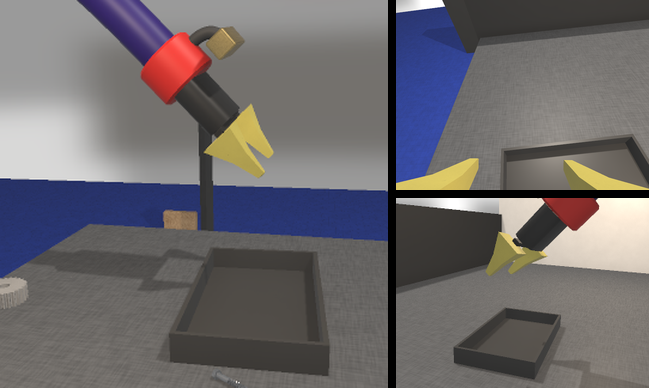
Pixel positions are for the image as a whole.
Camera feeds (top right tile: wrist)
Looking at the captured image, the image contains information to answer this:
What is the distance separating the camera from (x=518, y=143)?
0.919 feet

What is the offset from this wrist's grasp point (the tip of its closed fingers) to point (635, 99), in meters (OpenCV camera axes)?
(0.254, -0.047, 0.200)

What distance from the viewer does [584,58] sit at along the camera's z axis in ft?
1.419

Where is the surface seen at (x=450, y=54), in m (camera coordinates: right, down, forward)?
(-1.142, -0.654, 2.261)

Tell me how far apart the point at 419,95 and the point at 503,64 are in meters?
1.715

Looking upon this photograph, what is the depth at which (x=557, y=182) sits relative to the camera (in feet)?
0.748

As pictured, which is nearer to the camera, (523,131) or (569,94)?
(523,131)

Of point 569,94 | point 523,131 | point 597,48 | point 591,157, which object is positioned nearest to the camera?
point 591,157

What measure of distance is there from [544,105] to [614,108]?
0.151m

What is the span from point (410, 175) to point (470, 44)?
5.575 feet

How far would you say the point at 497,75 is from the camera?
0.425 m

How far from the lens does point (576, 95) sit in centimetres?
34.2

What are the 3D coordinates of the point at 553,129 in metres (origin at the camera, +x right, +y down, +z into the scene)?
(0.064, 0.071, 0.291)

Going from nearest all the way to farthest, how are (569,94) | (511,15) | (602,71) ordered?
(569,94), (602,71), (511,15)

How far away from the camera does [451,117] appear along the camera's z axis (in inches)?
13.41

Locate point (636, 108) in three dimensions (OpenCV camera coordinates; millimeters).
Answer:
(243, 28, 302)

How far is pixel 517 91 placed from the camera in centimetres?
37.1

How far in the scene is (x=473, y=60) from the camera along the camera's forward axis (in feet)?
1.608

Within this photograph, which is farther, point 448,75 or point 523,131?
point 448,75

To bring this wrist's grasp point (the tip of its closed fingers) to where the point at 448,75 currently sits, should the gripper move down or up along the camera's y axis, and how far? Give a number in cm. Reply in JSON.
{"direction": "up", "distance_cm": 31.9}

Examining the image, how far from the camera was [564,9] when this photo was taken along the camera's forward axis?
0.513m

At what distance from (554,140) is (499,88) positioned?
19.7cm

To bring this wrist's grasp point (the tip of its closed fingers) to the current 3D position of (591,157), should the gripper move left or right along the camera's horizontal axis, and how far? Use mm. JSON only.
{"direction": "right", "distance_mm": 122}

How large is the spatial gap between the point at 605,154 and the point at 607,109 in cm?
10.2

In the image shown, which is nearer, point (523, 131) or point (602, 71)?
point (523, 131)

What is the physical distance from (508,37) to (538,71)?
246 millimetres

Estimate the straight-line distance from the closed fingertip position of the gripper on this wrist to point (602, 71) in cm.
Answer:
36.9
